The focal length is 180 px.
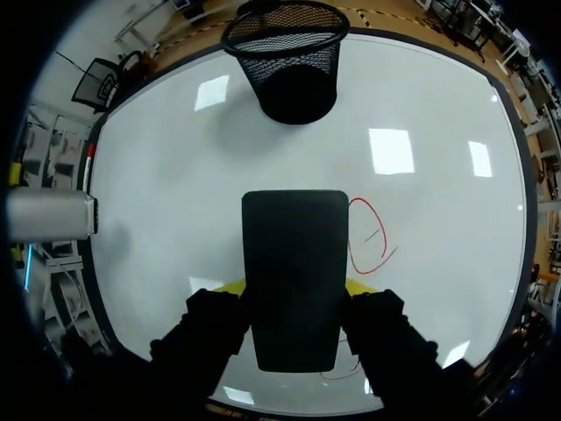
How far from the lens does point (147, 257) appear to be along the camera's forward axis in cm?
19.0

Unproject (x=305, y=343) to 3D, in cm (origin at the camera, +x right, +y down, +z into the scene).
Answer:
(0.8, 7.7, 8.7)

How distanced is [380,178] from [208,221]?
17.6cm

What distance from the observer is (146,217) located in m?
0.191

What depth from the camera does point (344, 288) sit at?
88mm

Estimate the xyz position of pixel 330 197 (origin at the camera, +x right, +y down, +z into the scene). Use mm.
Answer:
(18, -6, 84)

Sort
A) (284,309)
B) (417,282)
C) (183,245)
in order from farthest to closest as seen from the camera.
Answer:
1. (183,245)
2. (417,282)
3. (284,309)

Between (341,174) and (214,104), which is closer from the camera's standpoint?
(341,174)

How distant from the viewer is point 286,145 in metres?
0.169

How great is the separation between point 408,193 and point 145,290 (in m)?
0.361

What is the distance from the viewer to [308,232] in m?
0.085

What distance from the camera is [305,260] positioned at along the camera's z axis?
0.086m

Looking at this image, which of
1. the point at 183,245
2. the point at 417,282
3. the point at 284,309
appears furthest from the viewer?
the point at 183,245

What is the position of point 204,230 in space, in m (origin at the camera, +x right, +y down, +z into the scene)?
(-0.091, 0.020, 0.178)

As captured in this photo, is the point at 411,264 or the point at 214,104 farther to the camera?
the point at 214,104

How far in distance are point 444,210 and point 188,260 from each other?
0.940 feet

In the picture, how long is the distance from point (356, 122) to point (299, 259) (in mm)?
146

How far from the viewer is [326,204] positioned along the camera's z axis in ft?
0.276

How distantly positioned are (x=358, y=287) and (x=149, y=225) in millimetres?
246

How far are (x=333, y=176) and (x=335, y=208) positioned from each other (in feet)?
0.280

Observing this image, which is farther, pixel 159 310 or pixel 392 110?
pixel 159 310

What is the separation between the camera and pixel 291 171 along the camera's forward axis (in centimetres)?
16.7

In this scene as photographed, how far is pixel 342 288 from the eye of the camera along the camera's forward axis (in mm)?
88
